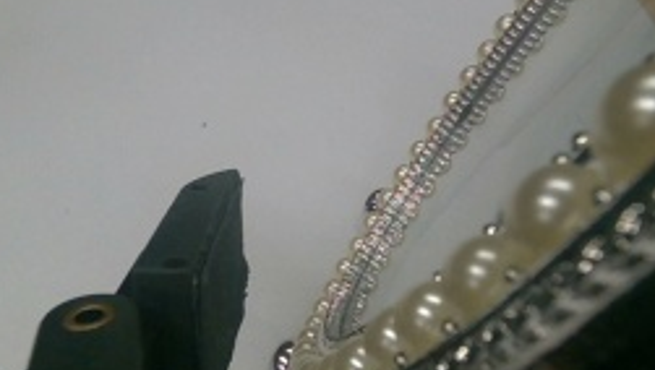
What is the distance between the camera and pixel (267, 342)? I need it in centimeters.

Pixel (267, 342) has a depth from the camera of 15.6 cm.

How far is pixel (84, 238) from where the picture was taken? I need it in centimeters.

From the viewpoint of this photo, pixel (84, 238) is 18.4 cm away.

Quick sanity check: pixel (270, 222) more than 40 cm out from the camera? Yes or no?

No.

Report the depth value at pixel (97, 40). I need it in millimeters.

Pixel (97, 40) has a depth from the camera of 263 mm.

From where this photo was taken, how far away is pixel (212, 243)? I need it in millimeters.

From the viewpoint of this photo, pixel (212, 243) is 81 mm away.

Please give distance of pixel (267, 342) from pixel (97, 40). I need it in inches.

The estimated distance from pixel (97, 40) to pixel (267, 342) is 7.1 in.

